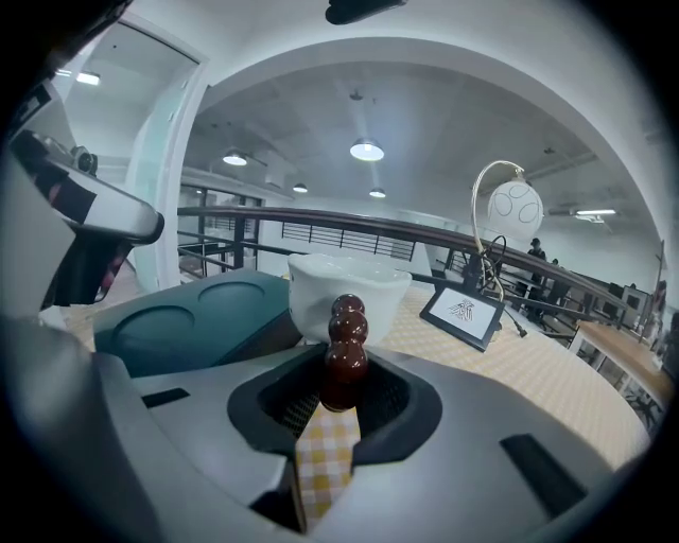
Query: How far back from the lens is point (432, 346)?
Result: about 24.2cm
Query: Point (438, 239) vs point (232, 350), which is nearer the lens?
Result: point (232, 350)
Query: Give an estimate of the distance between point (423, 325) and point (438, 239).
Result: about 47.1cm
Query: Point (395, 225) — depth?
Result: about 67.5cm
Query: What's the distance from my viewpoint to point (474, 298)?
Result: about 28.7cm
Query: What's the length of the vector from point (395, 225) to point (474, 298)?
Result: about 46.8cm
Query: Distance of point (232, 350) relative to point (432, 346)?
Result: about 29.3cm
